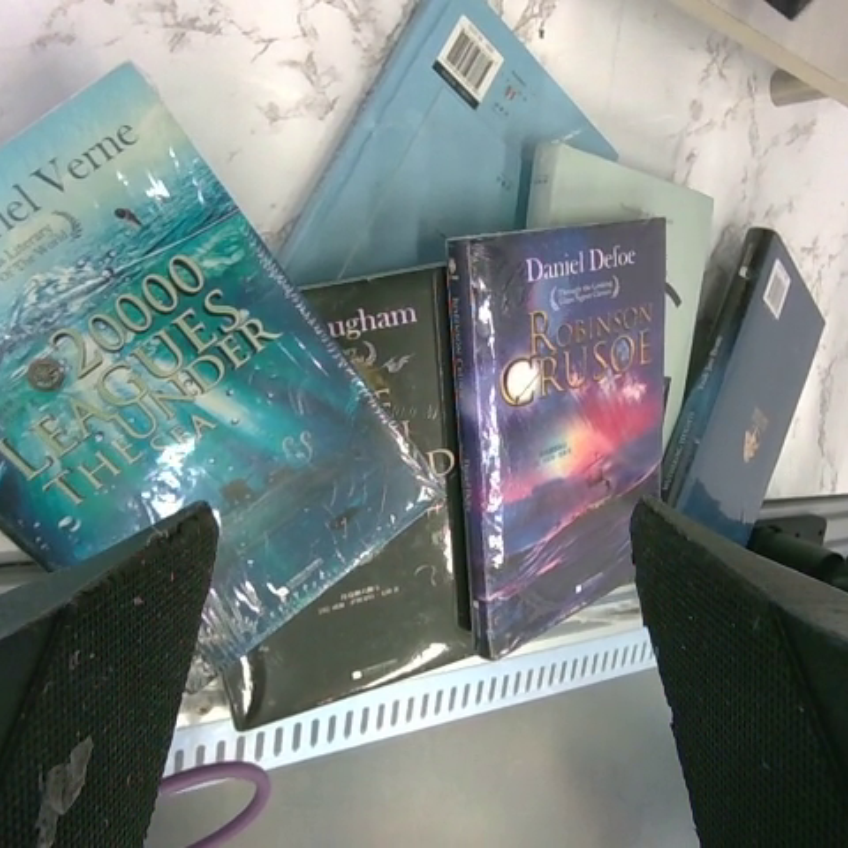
To put a marker next to the black book near (391, 622) on the side farthest from the navy book near (555, 308), should it go on the left or right of the black book near (391, 622) in the photo?
Left
After a horizontal flip of the picture, would the navy book near (555, 308) sit further to the right or left than the black book near (391, 622)?
Left
